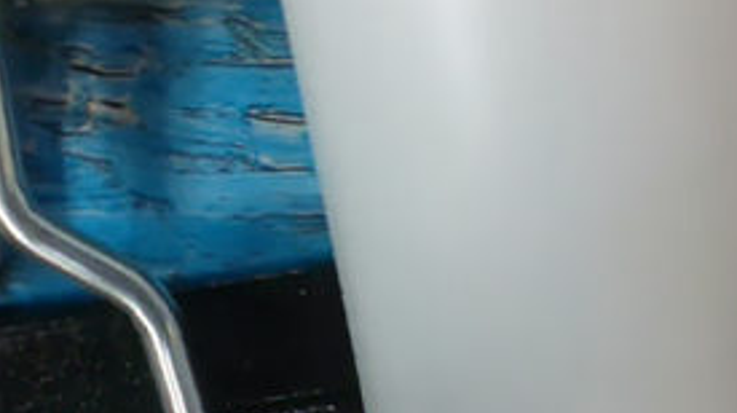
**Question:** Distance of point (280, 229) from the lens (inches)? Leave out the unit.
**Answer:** 13.3

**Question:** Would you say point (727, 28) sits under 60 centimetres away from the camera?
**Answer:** yes

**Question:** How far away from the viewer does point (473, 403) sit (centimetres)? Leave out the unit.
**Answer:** 25.7

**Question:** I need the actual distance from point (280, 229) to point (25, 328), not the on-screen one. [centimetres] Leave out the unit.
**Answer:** 7.5

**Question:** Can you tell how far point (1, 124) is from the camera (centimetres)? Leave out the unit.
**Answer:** 27.8

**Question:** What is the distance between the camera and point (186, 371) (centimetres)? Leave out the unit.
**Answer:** 29.8

